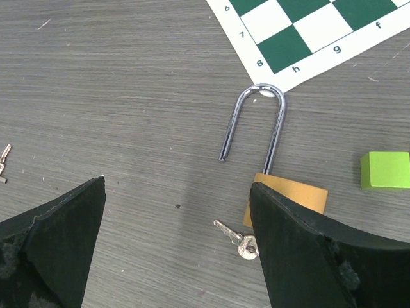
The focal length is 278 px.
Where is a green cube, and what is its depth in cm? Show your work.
Location: (387, 170)
Edge pixels: (386, 151), (386, 188)
Size in pixels = 188 − 151 = 37 px
Real size ≈ 2.6 cm
Depth = focal length × real size ÷ size in pixels = 278 × 2.6 ÷ 37 = 19.5 cm
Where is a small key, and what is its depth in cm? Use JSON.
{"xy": [234, 238], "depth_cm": 23.6}
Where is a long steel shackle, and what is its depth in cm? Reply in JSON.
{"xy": [279, 127], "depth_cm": 23.9}
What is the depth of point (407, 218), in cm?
20.1
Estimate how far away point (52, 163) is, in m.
0.32
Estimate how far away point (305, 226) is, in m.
0.09
